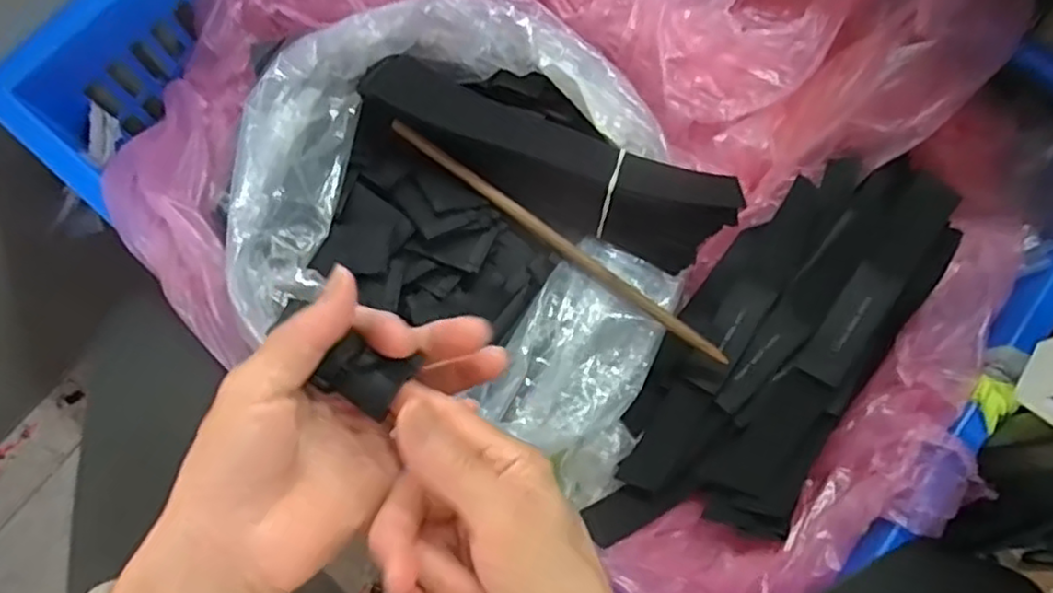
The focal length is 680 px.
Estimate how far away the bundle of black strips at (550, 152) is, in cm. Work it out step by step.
Edges: (359, 82), (734, 223)
Actual size ≈ 34.7 cm
Size in the image = √((734 - 359)² + (223 - 82)²) = 401 px
Distance = focal length × actual size / size in the image = 680 × 34.7 / 401 = 58.8 cm
